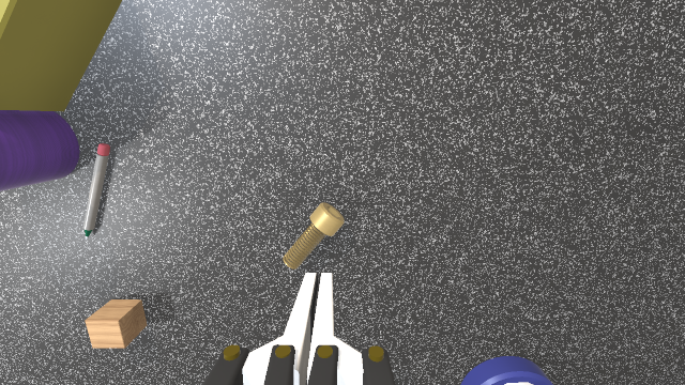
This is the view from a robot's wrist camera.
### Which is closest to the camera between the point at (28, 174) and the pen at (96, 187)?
The point at (28, 174).

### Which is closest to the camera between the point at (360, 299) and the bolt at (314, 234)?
The bolt at (314, 234).

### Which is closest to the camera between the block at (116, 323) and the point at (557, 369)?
The block at (116, 323).

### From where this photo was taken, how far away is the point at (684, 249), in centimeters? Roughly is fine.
24 cm.

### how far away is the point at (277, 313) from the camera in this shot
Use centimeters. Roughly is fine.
26 cm.

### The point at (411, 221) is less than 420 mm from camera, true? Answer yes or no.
Yes.

